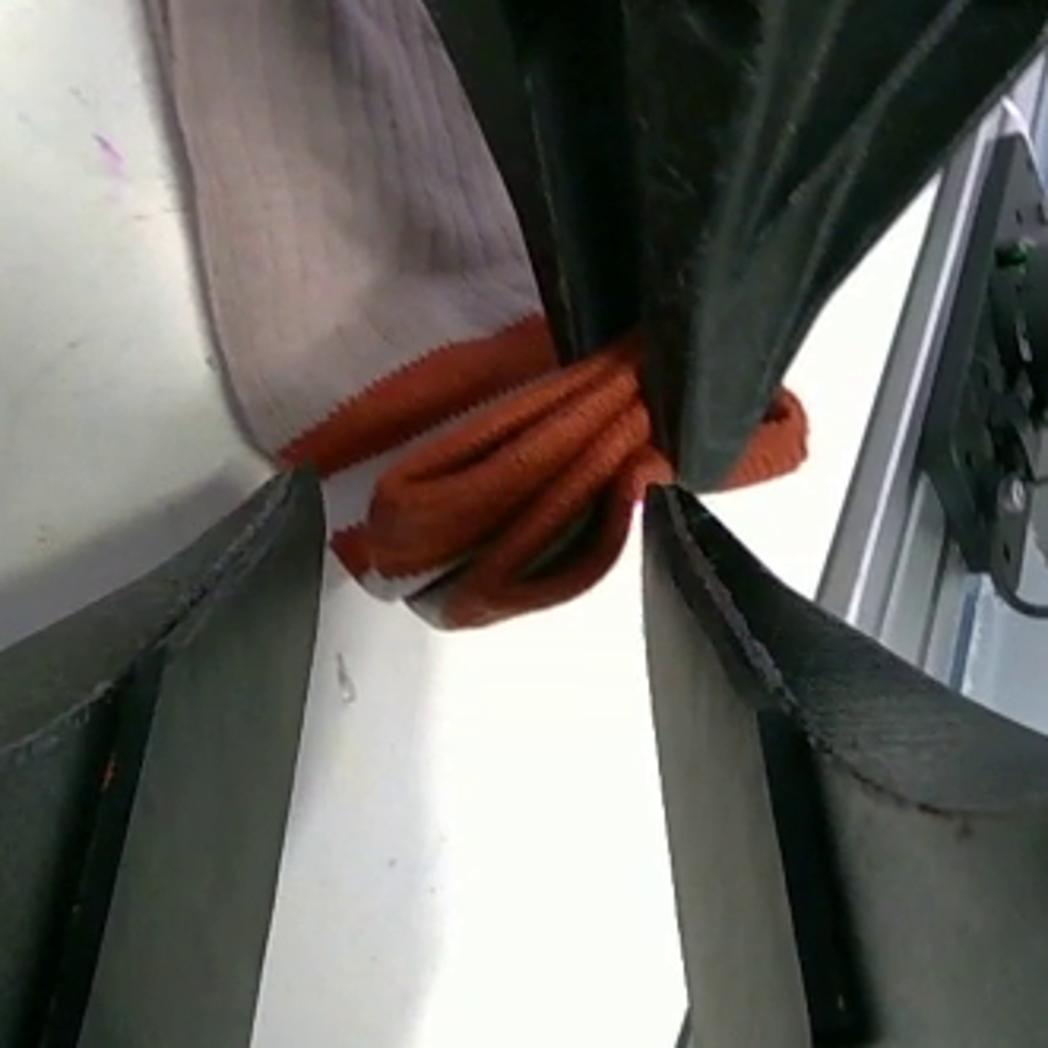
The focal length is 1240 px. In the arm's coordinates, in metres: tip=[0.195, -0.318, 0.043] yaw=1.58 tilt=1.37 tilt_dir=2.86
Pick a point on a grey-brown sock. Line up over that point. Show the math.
Grey-brown sock: at (296, 64)
Where the gripper would land: (478, 503)
Offset right in the image ≈ -0.008 m
Offset up in the image ≈ 0.067 m
Image right, in the arm's axes = (cos(yaw), sin(yaw)) = (cos(1.58), sin(1.58)) = (-0.009, 1.000)
Image up, in the arm's axes = (-sin(yaw), cos(yaw)) = (-1.000, -0.009)
Move = offset right * image right + offset up * image up = -0.008 * (-0.009, 1.000) + 0.067 * (-1.000, -0.009) = (-0.067, -0.009) m
Target = tip + move = (0.195, -0.318) + (-0.067, -0.009) = (0.128, -0.327) m
Length of the move = sqrt((-0.067)^2 + (-0.009)^2) = 0.068 m
Lined up to begin with (within 0.02 m)? 0.068 >= 0.02, so no
